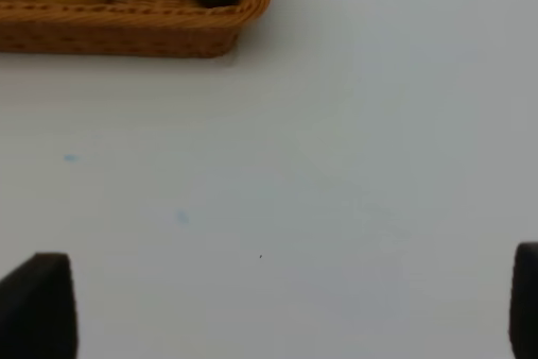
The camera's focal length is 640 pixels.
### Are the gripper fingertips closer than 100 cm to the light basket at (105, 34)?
Yep.

